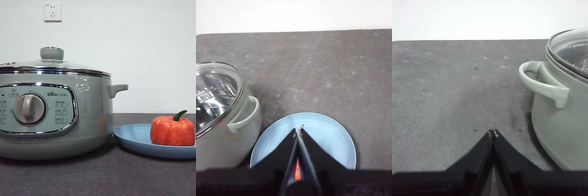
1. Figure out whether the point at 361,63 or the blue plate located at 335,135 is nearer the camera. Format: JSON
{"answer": "blue plate located at 335,135"}
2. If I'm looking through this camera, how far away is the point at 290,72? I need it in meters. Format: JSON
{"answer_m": 0.591}
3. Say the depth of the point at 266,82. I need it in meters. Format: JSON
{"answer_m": 0.577}
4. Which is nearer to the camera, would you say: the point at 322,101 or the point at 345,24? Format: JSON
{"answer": "point at 322,101"}
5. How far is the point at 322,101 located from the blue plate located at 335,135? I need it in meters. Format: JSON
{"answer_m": 0.113}
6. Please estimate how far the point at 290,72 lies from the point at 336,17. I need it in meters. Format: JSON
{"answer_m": 0.318}
